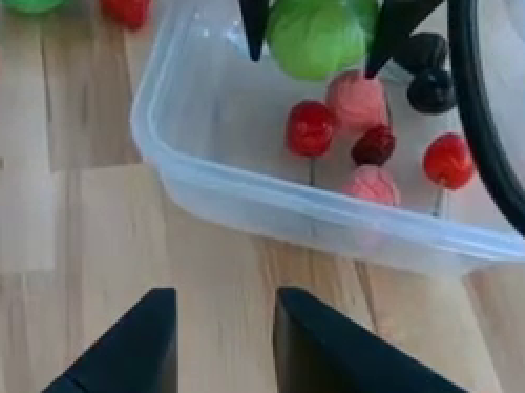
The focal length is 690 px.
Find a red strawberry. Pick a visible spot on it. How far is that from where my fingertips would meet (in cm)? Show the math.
Where the fingertips would meet: pixel (234, 318), depth ≈ 10.9 cm
Red strawberry: pixel (309, 135), depth ≈ 32.2 cm
Ahead = object depth - fingertip depth = 32.2 - 10.9 = 21.3 cm
Right of the fingertips ≈ 5.6 cm
Down from the fingertips ≈ -5.0 cm
Straight-line distance = √(ahead² + right² + down²) = √(21.3² + 5.6² + (-5.0)²) = 22.6 cm
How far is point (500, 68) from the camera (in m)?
0.365
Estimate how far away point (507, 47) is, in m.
0.371
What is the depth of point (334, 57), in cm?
28.1
